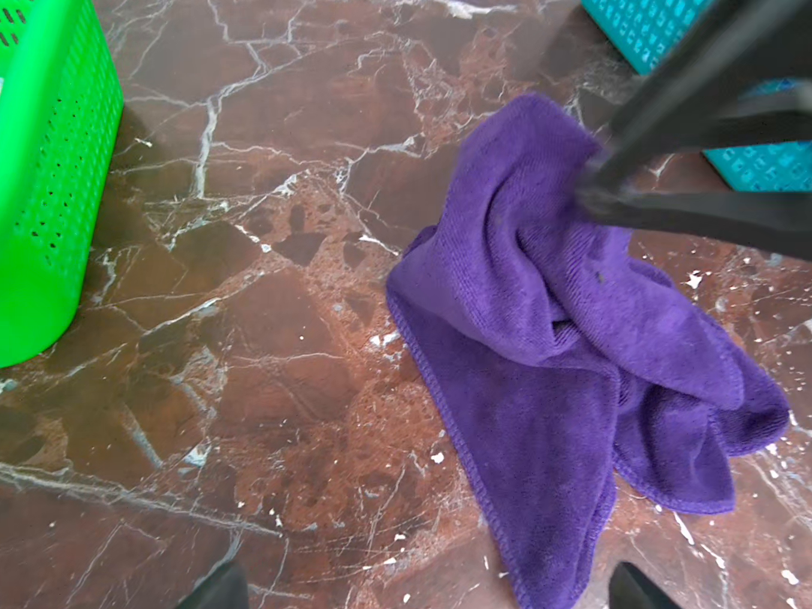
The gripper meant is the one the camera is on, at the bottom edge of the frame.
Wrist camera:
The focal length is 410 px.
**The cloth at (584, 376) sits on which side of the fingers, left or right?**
right

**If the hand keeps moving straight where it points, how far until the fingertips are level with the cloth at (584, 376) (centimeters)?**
approximately 12.9 centimetres

